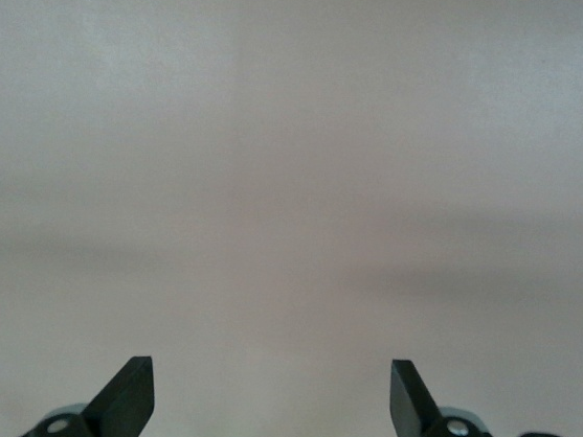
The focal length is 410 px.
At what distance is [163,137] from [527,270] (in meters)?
0.54

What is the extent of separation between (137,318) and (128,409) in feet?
1.72

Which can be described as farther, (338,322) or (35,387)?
(35,387)

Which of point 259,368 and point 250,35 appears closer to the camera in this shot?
point 250,35

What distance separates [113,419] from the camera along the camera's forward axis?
0.390 feet

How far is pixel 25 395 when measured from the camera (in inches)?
25.84

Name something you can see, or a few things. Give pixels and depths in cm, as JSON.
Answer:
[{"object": "table", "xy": [269, 372], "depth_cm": 62.4}]

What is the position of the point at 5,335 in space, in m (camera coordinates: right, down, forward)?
(-0.439, 0.180, 0.629)

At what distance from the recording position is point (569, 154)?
52.4 centimetres

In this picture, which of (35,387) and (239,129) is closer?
(239,129)

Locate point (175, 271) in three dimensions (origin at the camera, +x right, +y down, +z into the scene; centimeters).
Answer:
(-16.8, 7.7, 59.1)

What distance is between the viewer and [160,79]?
525 mm

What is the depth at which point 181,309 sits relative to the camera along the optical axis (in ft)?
1.99

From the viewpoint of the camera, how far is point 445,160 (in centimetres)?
53.4

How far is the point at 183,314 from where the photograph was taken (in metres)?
0.61

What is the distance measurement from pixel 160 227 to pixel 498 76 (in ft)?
1.61

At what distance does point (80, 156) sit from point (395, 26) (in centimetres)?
44.6

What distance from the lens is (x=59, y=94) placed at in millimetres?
535
